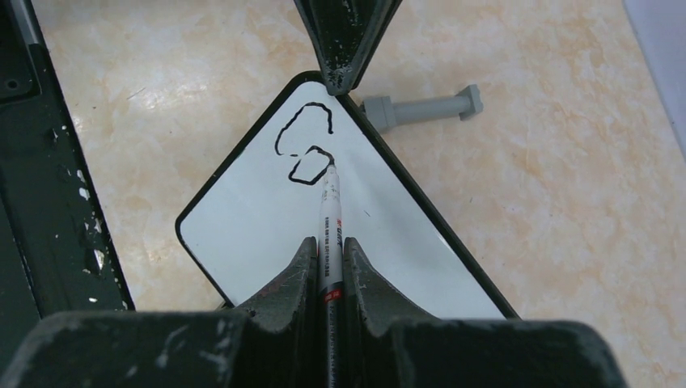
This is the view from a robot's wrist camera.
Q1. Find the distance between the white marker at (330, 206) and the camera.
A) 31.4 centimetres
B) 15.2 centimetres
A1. B

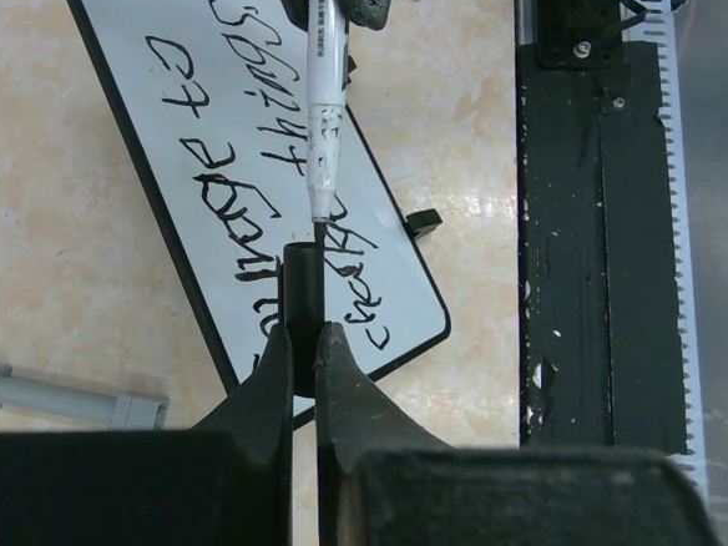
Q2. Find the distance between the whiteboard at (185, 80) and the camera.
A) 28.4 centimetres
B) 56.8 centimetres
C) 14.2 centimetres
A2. A

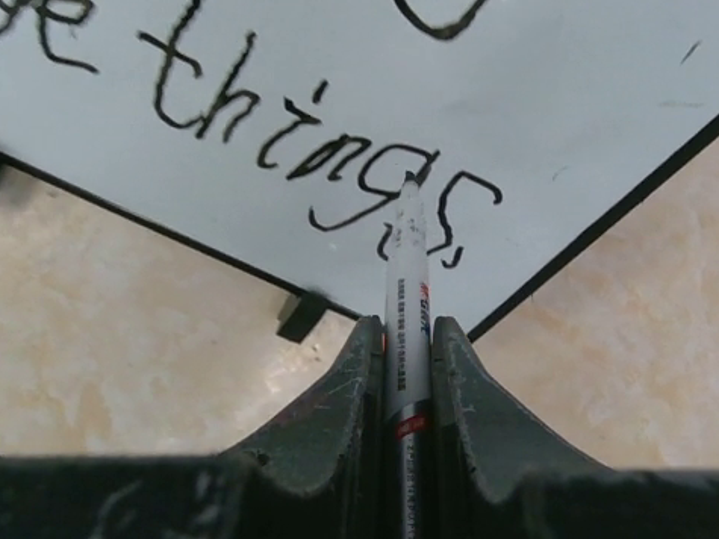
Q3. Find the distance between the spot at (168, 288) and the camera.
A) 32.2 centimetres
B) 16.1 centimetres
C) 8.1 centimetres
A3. A

